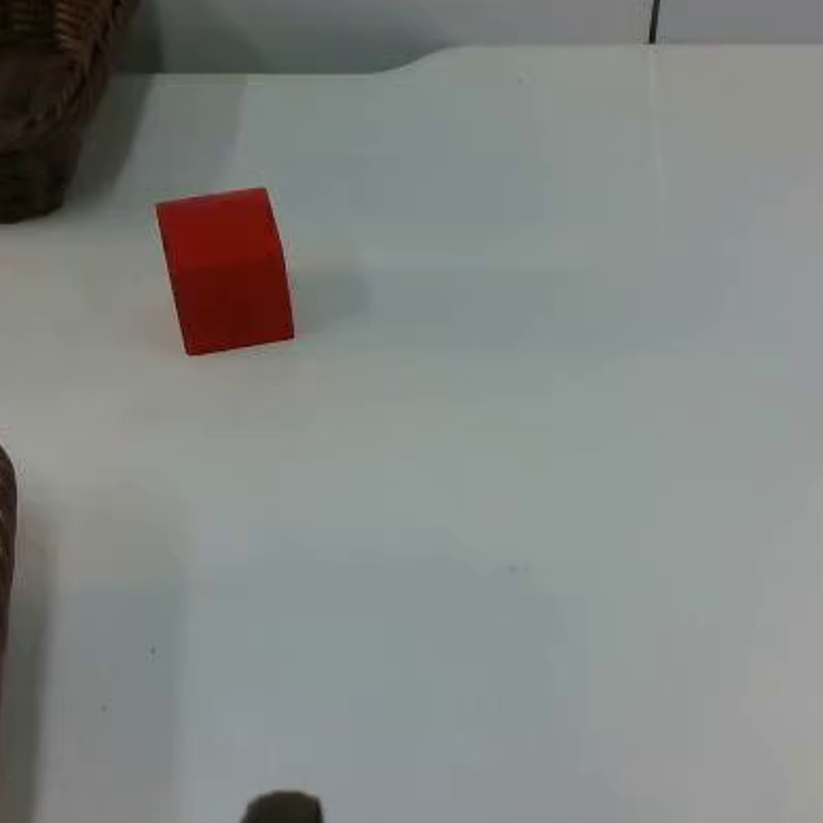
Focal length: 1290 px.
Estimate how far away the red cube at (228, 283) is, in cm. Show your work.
Real span: about 6.4 cm
Edges: (213, 196), (239, 346)
Span in the image = sqrt((239 - 213)^2 + (346 - 196)^2) = 152 px
Distance = focal length * real span / span in the image = 1290 * 6.4 / 152 = 54.3 cm
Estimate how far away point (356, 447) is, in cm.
52.9
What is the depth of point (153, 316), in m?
0.59
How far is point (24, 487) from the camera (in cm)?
52.2
